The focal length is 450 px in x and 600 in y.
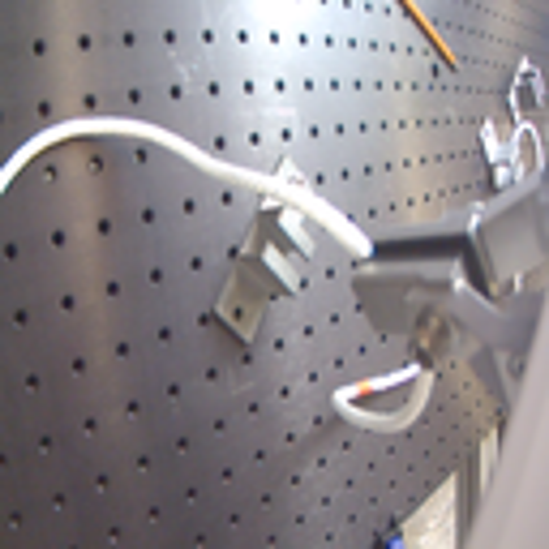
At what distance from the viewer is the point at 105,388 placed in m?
0.218

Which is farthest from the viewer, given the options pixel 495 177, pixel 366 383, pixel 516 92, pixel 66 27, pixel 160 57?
pixel 516 92

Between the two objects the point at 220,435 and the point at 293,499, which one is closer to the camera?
the point at 220,435

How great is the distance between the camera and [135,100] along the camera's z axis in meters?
0.230

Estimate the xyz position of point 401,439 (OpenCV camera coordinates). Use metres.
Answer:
(0.102, 0.101, 0.358)

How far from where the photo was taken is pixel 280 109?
279 mm

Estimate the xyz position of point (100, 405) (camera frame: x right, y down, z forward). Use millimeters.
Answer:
(-91, 49, 216)

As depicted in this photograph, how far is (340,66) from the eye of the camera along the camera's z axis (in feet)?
1.013

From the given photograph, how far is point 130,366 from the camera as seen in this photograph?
226 millimetres

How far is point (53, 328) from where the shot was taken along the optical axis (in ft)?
0.661

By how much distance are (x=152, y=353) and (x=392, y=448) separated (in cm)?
21.6

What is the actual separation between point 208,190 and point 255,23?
0.088 meters

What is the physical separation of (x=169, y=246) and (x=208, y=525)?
127 mm

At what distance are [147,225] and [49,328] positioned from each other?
6.5 cm

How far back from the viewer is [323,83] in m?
0.300

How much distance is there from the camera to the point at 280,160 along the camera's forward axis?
277mm

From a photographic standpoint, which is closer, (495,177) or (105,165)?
(105,165)

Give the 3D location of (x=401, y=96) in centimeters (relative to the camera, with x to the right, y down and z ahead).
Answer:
(10.0, -11.2, 34.9)

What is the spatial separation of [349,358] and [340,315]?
0.025 metres

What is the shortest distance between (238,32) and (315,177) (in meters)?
0.088

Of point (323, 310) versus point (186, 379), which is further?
point (323, 310)

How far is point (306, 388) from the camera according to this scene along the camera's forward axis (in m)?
0.297

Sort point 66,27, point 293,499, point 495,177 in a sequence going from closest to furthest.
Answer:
point 66,27 < point 293,499 < point 495,177
